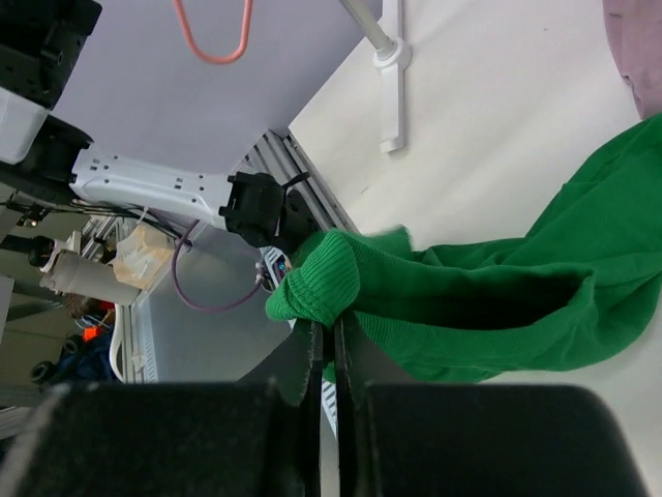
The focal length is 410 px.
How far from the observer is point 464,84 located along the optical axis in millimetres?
544

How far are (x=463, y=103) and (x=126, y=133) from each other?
583 mm

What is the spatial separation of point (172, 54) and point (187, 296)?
45.0 centimetres

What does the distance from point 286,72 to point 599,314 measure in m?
0.67

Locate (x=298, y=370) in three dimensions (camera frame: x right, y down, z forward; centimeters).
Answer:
(-0.7, 2.4, 8.2)

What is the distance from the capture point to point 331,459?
88 mm

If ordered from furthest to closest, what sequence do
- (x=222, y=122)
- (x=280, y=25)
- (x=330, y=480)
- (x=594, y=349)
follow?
(x=222, y=122) > (x=280, y=25) > (x=594, y=349) > (x=330, y=480)

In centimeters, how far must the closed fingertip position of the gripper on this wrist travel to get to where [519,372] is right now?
30.3

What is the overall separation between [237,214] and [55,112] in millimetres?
402

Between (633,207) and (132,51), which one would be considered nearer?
(633,207)

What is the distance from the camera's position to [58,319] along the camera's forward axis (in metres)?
3.00

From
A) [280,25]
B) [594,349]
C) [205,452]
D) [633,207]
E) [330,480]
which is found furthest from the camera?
[280,25]

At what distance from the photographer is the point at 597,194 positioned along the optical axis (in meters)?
0.36

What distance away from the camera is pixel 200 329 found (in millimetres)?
753

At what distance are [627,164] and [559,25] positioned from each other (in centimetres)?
23.2

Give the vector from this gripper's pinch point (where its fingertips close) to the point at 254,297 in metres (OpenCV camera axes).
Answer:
(-0.133, 0.055, 0.532)

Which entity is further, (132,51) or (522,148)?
(132,51)

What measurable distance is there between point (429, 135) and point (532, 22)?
0.18m

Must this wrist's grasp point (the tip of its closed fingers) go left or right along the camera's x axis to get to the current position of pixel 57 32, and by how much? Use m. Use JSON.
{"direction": "left", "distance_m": 0.197}

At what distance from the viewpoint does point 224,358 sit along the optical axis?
67.7 cm

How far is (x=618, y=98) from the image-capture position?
408 millimetres

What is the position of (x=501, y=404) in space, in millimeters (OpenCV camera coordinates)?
(14, 12, 33)

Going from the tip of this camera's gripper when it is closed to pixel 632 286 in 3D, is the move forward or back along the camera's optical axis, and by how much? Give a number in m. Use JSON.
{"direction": "forward", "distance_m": 0.172}

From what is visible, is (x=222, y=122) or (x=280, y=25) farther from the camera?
(x=222, y=122)

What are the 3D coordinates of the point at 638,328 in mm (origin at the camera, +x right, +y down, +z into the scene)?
(242, 60, 319)

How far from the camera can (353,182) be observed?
621mm

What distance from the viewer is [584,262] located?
347mm
